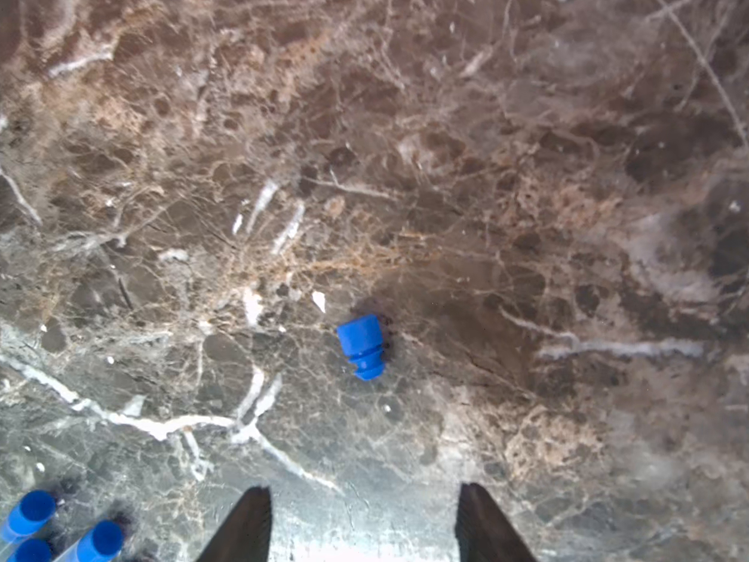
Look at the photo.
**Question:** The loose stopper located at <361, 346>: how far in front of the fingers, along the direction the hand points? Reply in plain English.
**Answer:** Roughly 5.6 cm ahead of the tips.

